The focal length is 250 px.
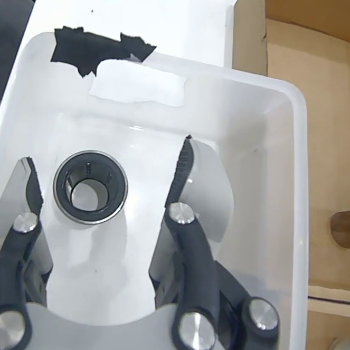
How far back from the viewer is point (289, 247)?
0.175 m

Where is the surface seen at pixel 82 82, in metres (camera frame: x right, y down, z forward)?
(-0.076, -0.077, 0.194)

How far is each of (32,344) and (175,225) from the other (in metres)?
0.053

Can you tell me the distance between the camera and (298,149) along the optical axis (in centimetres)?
18.9

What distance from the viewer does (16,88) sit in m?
0.136

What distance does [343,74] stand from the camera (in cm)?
35.5

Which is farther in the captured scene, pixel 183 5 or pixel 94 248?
pixel 183 5

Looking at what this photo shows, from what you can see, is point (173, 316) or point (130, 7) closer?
point (173, 316)

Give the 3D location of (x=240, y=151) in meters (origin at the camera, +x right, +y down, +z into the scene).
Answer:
(0.059, -0.022, 0.250)

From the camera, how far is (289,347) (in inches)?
6.29

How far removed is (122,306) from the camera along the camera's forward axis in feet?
0.737

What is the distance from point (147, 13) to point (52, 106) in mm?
170

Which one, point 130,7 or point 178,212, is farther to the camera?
point 130,7

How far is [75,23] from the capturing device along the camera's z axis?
0.262 metres

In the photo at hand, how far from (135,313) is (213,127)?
0.616 ft

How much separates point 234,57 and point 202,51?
3.8 centimetres

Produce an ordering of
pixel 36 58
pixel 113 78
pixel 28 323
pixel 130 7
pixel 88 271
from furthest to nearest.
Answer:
pixel 130 7 > pixel 88 271 > pixel 113 78 > pixel 36 58 > pixel 28 323

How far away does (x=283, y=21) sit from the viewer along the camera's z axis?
343mm

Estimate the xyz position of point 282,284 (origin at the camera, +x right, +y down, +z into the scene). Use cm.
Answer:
(6.6, 6.8, 17.4)

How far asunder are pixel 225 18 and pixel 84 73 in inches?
9.20

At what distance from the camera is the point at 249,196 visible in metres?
0.227

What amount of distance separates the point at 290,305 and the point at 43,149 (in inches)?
8.93

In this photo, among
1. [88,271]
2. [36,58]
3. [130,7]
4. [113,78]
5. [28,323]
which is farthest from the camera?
[130,7]
